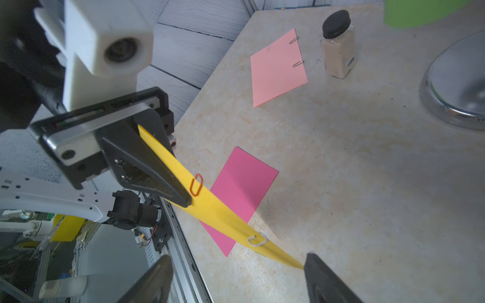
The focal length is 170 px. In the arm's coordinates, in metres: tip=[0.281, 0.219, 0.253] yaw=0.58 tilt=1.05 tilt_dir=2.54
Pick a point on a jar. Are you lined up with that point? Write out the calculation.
Jar: pixel (338, 44)
Spot straight below the gripper: (321, 256)
Gap right in the image ≈ 0.101 m
Gap up in the image ≈ 0.306 m
Image right, in the arm's axes = (cos(yaw), sin(yaw)) = (cos(0.58), sin(0.58)) = (0.836, 0.548)
Image up, in the arm's axes = (-sin(yaw), cos(yaw)) = (-0.548, 0.836)
Move = gap right × image right + gap up × image up = 0.101 × (0.836, 0.548) + 0.306 × (-0.548, 0.836) = (-0.083, 0.311) m
Target = tip + move = (0.281, 0.219) + (-0.083, 0.311) = (0.198, 0.530) m
Distance to move = √((-0.083)² + 0.311²) = 0.322 m
Lined up (within 0.02 m)? 0.322 ≥ 0.02, so no
